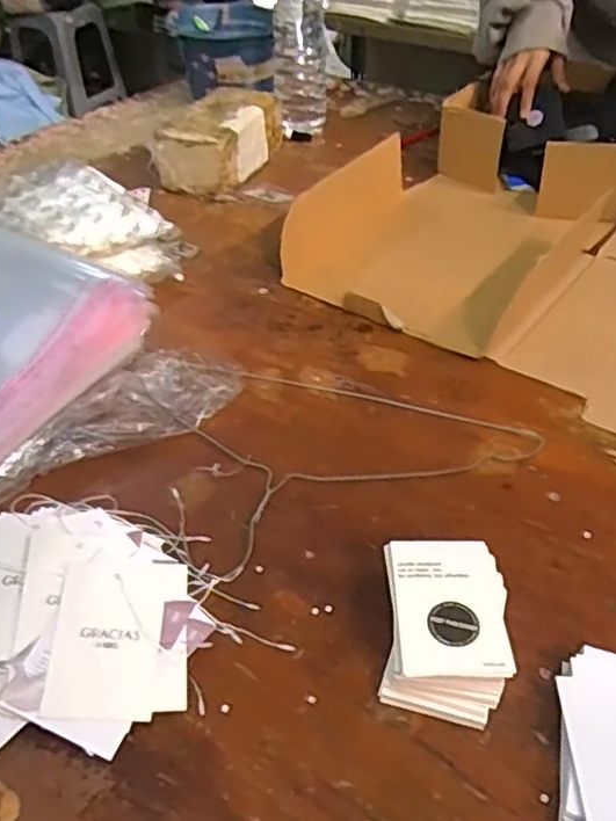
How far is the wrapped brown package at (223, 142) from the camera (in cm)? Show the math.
Endpoints: (151, 142), (281, 142)
Actual size ~ 18.2 cm
Size in pixels = 281 - 151 = 130 px
Focal length ~ 700 px
Distance from the camera = focal length * actual size / size in pixels = 700 * 18.2 / 130 = 98.0 cm
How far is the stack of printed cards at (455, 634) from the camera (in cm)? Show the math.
Endpoints: (447, 540), (447, 721)
Actual size ~ 11.1 cm
Size in pixels = 721 - 540 = 181 px
Distance from the camera = focal length * actual size / size in pixels = 700 * 11.1 / 181 = 42.9 cm
